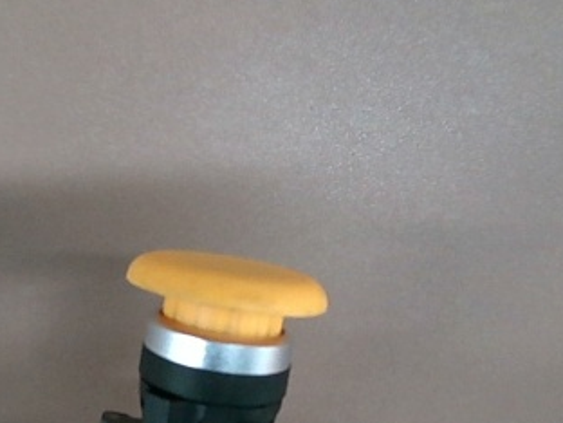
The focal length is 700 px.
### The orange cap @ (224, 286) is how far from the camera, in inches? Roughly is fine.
Around 5 inches

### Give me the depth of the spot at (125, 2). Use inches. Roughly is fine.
Around 8 inches

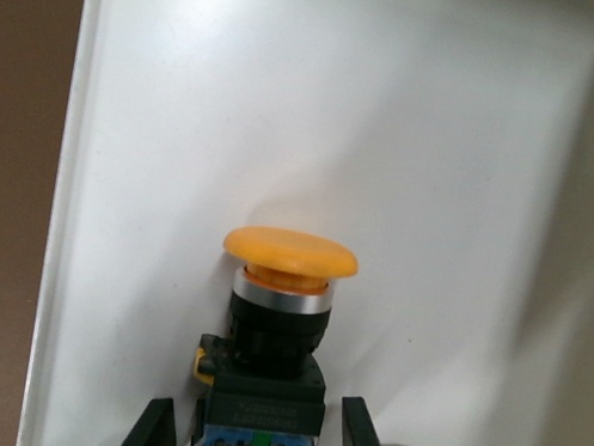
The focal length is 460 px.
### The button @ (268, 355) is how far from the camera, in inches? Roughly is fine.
Around 5 inches

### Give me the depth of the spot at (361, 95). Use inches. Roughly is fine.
Around 6 inches

